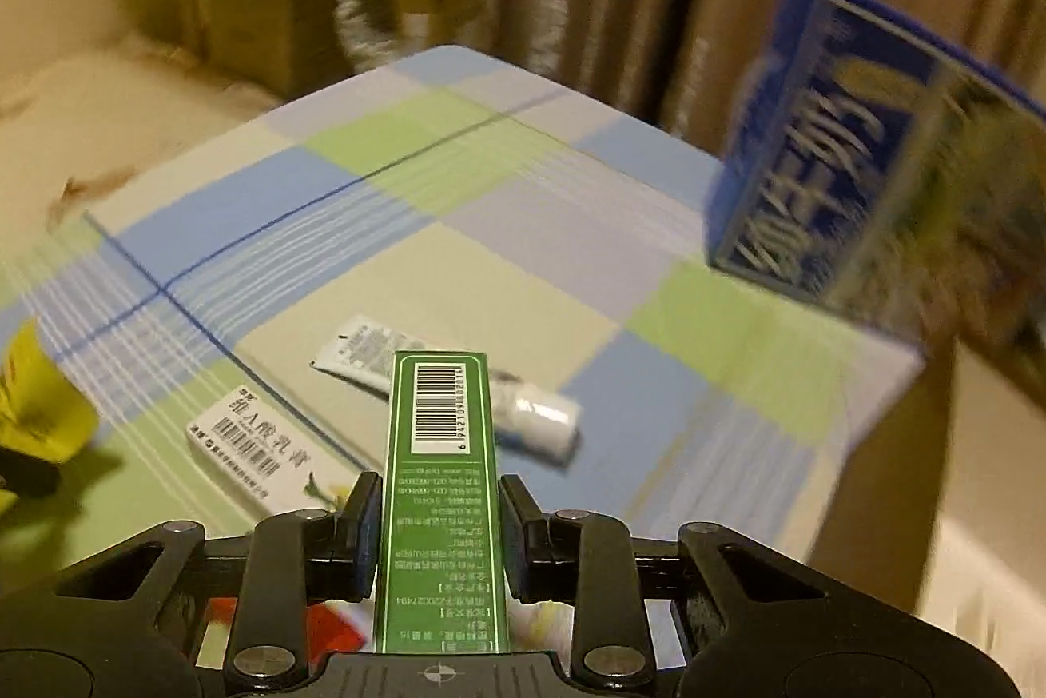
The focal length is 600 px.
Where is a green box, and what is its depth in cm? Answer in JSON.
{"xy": [441, 496], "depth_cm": 12.2}
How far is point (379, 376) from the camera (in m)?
0.298
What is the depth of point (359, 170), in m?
0.435
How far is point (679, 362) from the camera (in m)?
0.334
